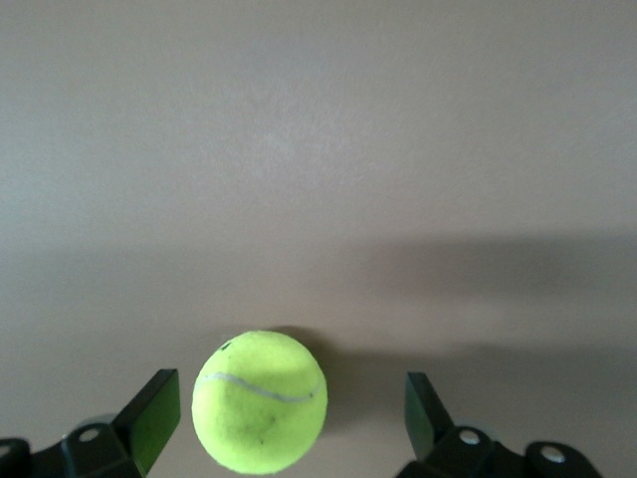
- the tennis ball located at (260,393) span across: 2.5 in.
